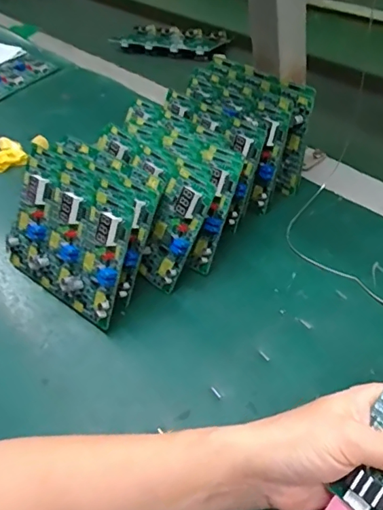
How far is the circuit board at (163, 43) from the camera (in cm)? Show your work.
Endpoints: (111, 38), (223, 48)
Actual size: about 19.8 cm
Size in the image = sqrt((223 - 111)^2 + (48 - 38)^2) = 112 px
Focal length: about 490 px
Distance = focal length * actual size / size in the image = 490 * 19.8 / 112 = 86.6 cm
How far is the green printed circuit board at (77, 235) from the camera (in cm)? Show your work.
Endpoints: (91, 148), (54, 296)
Actual size: about 13.3 cm
Size in the image = sqrt((91 - 54)^2 + (296 - 148)^2) = 153 px
Distance = focal length * actual size / size in the image = 490 * 13.3 / 153 = 42.6 cm
